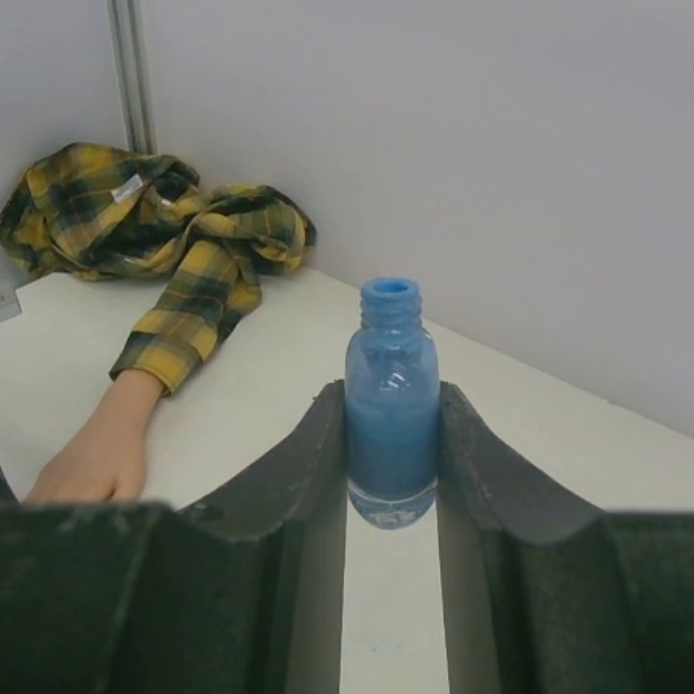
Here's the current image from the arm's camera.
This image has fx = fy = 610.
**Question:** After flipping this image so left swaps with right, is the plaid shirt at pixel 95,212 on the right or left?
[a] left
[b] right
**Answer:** b

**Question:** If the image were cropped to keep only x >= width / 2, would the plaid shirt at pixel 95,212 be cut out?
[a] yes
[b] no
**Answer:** a

